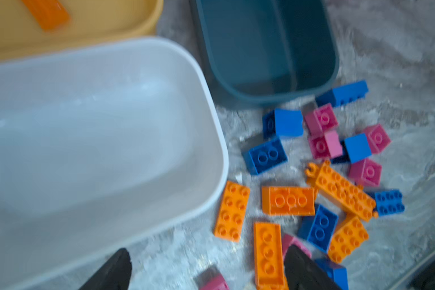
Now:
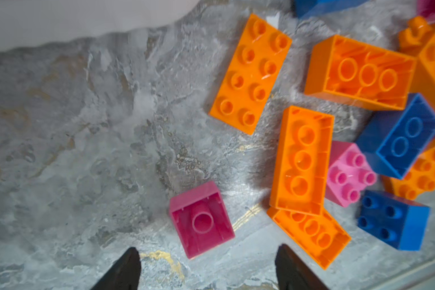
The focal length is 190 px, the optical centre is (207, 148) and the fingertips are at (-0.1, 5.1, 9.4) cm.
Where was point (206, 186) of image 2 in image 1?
[217, 279]
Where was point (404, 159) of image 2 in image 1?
[324, 240]
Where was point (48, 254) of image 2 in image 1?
out of view
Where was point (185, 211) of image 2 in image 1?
out of view
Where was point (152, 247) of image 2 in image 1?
out of view
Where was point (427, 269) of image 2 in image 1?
out of view
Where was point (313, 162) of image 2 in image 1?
[274, 252]
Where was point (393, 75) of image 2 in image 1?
[304, 198]
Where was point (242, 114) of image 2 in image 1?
[231, 232]
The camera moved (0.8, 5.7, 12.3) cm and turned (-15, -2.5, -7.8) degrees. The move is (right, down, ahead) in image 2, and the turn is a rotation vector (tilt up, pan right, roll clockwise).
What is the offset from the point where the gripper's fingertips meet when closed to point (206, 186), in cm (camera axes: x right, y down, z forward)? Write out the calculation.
In image 1: (217, 279)
Lens distortion: small, but non-square pixels can throw off triangulation
Depth ≈ 12.5 cm
Right of the camera ≈ -0.1 cm
Down from the camera ≈ 2.3 cm
From the fingertips = (right, down, depth) - fingertips = (-0.1, 2.3, 12.5) - (-0.1, 5.1, 9.4) = (0.0, -2.8, 3.1) cm
Is that point where the fingertips would close? no
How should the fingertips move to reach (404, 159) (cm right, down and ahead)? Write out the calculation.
In image 1: (324, 240)
Lens distortion: small
Corrected for the turn = (324, 240) rotated by (15, 2.5, 7.8) degrees = (314, 200)
Shift in x = 314 - 404 = -90 px
Pixels from centre = 314 - 207 = 107 px
Depth = (focal length × move right - pixels from centre × move ahead) / shift = (190 × 0.8 - 107 × 12.3) / (-90) = (152 - 1316.1) / (-90) = -1164.1 / (-90) = 12.9 cm
Right of the camera = (x - centre x) × depth / focal length = (404 - 207) × 12.9 / 190 = 13.4 cm
Down from the camera = (y - centre y) × depth / focal length = (159 - 148) × 12.9 / 190 = 0.7 cm
From the fingertips = (right, down, depth) - fingertips = (13.4, 0.7, 12.9) - (-0.1, 5.1, 9.4) = (13.5, -4.4, 3.5) cm
Is that point where the fingertips would close? no
